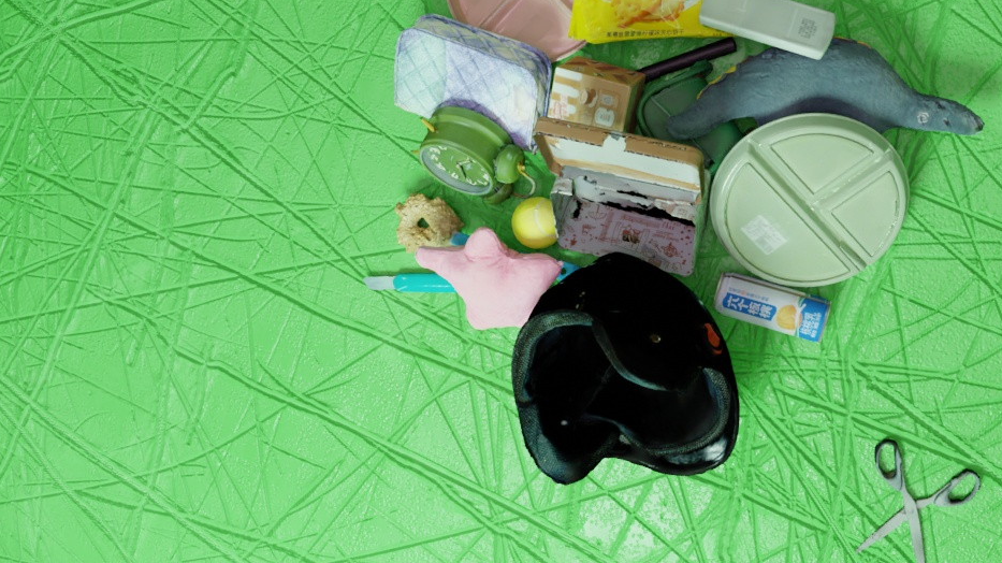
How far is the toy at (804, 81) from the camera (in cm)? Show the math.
Opposite edges: (666, 127), (983, 121)
Actual size across the line of sight ≈ 36.4 cm
Size in pixels = √((983 − 666)² + (127 − 121)²) = 317 px
Focal length ≈ 990 px
Distance from the camera = focal length × actual size ÷ size in pixels = 990 × 36.4 ÷ 317 = 113.7 cm
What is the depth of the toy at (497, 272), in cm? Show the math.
Opposite edges: (416, 249), (524, 324)
Actual size across the line of sight ≈ 16.1 cm
Size in pixels = √((524 − 416)² + (324 − 249)²) = 131 px
Distance from the camera = focal length × actual size ÷ size in pixels = 990 × 16.1 ÷ 131 = 121.7 cm
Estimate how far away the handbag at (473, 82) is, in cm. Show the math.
Opposite edges: (394, 54), (547, 104)
Actual size across the line of sight ≈ 19.9 cm
Size in pixels = √((547 − 394)² + (104 − 54)²) = 161 px
Distance from the camera = focal length × actual size ÷ size in pixels = 990 × 19.9 ÷ 161 = 122.4 cm
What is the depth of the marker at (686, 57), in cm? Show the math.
Opposite edges: (643, 75), (736, 42)
Actual size across the line of sight ≈ 12.1 cm
Size in pixels = √((736 − 643)² + (75 − 42)²) = 99 px
Distance from the camera = focal length × actual size ÷ size in pixels = 990 × 12.1 ÷ 99 = 121.0 cm
